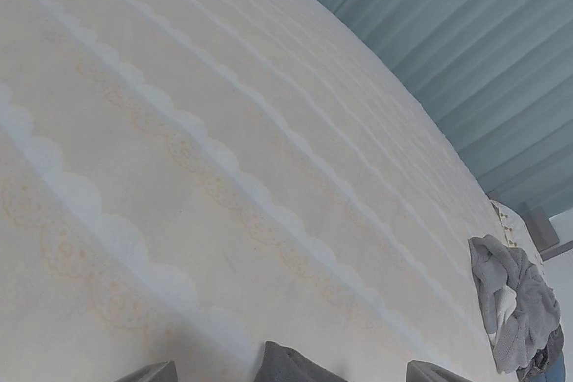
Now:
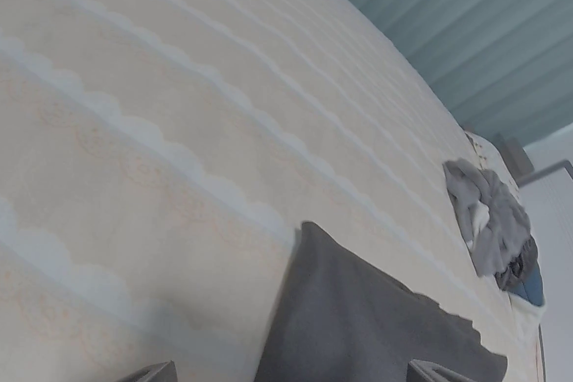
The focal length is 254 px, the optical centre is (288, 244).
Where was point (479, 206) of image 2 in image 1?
[506, 291]
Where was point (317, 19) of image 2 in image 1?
[344, 75]
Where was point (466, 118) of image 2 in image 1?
[492, 186]
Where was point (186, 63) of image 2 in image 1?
[165, 108]
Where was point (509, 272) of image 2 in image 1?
[532, 365]
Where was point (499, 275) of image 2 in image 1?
[521, 370]
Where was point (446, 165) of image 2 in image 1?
[473, 242]
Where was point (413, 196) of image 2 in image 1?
[433, 285]
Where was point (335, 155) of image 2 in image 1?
[340, 236]
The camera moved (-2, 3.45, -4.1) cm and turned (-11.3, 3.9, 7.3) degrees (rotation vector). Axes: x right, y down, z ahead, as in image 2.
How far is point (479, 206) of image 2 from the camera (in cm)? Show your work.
In image 1: (506, 291)
Lens distortion: too large to triangulate
Estimated depth: about 39.5 cm
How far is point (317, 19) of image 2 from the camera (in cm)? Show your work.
In image 1: (344, 75)
Lens distortion: too large to triangulate
Estimated depth: about 35.2 cm
